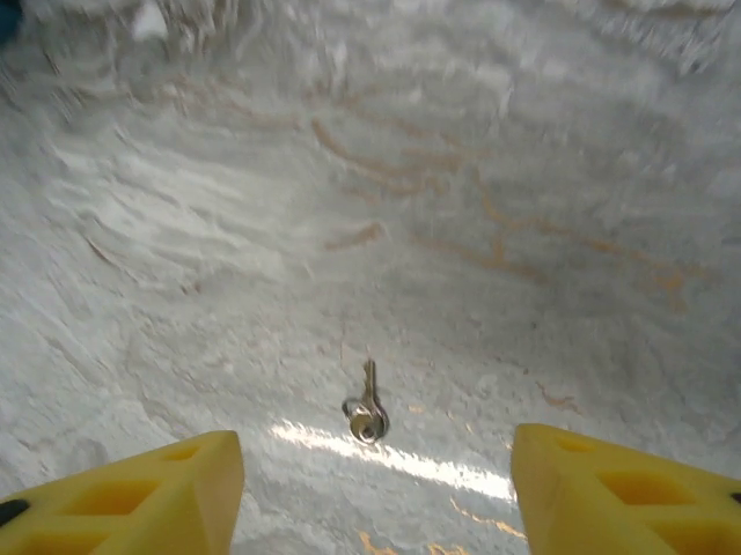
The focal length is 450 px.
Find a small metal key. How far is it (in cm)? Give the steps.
Location: (365, 414)
Edge pixels: (341, 408), (379, 399)
Apparent size = √((379 - 341)² + (408 - 399)²) = 39 px
True size ≈ 1.5 cm
Distance from the camera = focal length × true size / apparent size = 450 × 1.5 / 39 = 17.3 cm
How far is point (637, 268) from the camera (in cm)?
13.6
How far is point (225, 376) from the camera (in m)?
0.19
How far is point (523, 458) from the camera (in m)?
0.09
